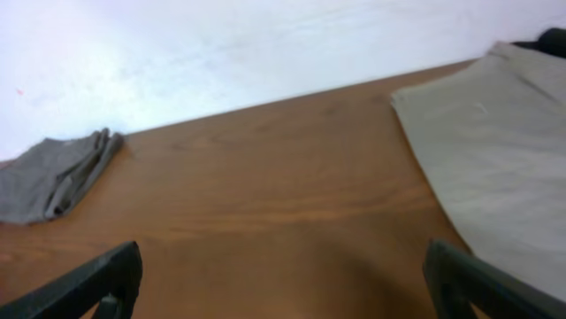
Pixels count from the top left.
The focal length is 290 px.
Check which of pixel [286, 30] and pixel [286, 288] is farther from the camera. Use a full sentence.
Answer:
Depth comparison of pixel [286, 30] and pixel [286, 288]: the farther is pixel [286, 30].
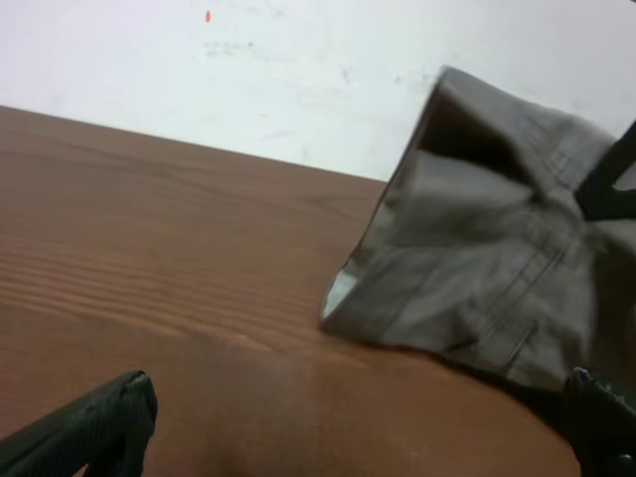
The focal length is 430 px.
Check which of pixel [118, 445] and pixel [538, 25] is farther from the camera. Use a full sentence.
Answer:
Depth comparison of pixel [118, 445] and pixel [538, 25]: the farther is pixel [538, 25].
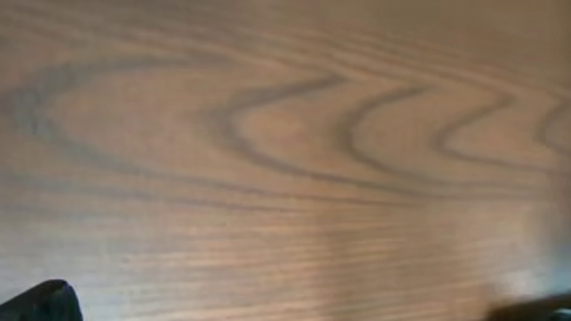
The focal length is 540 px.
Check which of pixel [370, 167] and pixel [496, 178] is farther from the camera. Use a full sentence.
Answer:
Depth comparison of pixel [370, 167] and pixel [496, 178]: the farther is pixel [496, 178].
